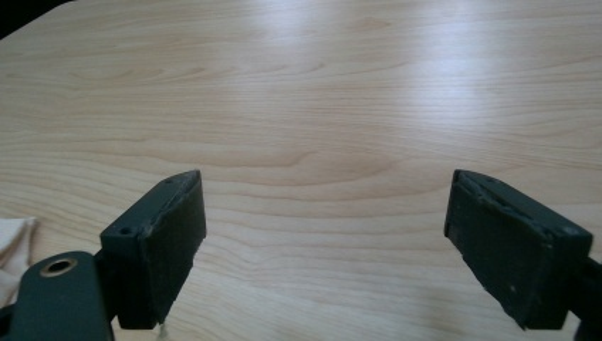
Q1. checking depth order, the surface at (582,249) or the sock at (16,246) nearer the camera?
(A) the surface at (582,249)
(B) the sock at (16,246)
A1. A

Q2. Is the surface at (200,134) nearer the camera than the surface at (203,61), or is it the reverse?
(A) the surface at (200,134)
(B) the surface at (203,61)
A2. A

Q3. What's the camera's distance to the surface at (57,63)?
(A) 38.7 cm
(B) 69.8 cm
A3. A

